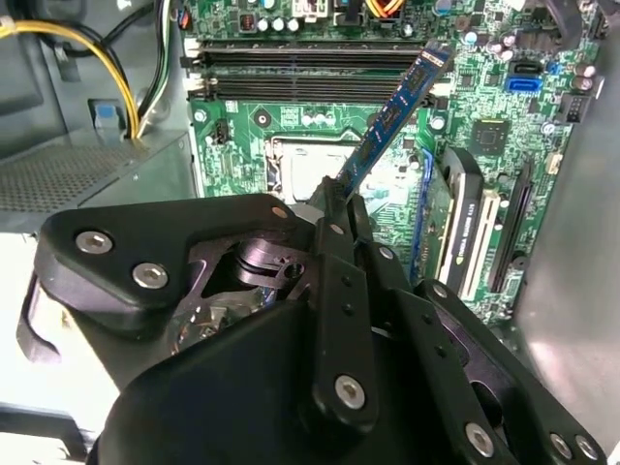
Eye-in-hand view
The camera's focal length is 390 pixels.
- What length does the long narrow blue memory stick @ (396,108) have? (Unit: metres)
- ~0.065 metres
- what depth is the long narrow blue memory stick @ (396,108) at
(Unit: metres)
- ~0.152 metres
